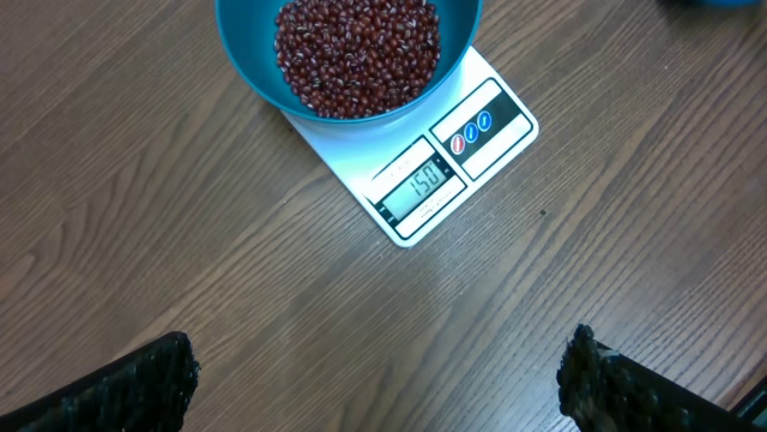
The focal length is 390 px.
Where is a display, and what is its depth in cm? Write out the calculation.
Pixel: (427, 179)
Opposite edges: (389, 212), (438, 169)
Apparent size = √((438 − 389)² + (212 − 169)²) = 65 px
Real size ≈ 5.2 cm
Depth = focal length × real size / apparent size = 390 × 5.2 / 65 = 31.2 cm
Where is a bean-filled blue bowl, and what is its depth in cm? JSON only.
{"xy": [246, 17], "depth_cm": 26.9}
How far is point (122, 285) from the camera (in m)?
0.338
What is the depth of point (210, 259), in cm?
33.6
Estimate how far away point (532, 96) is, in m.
0.333
